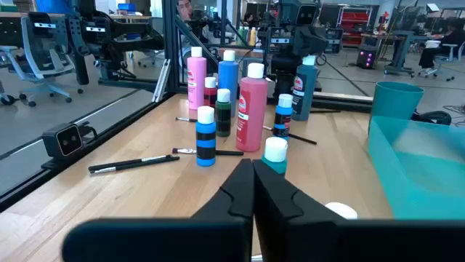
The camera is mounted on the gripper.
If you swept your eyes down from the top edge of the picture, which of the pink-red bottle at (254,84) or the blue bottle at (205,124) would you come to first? the pink-red bottle
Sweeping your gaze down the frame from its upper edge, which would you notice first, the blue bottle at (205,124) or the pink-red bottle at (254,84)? the pink-red bottle
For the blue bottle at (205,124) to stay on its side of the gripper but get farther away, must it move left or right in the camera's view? left
